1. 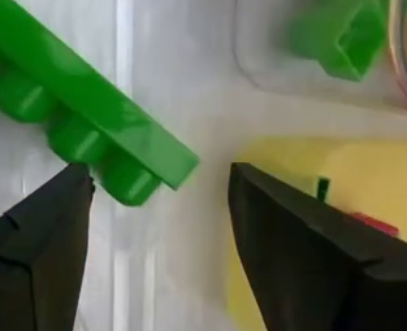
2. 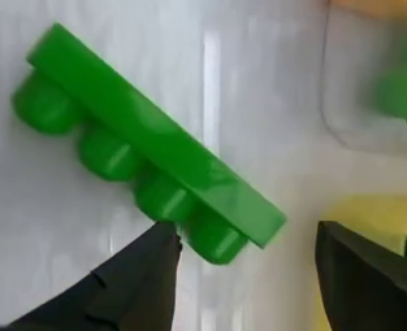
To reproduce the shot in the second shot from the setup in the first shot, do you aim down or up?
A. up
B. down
A
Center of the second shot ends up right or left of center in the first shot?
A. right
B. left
B
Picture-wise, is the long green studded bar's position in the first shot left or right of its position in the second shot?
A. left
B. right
A
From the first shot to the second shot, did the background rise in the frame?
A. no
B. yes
A
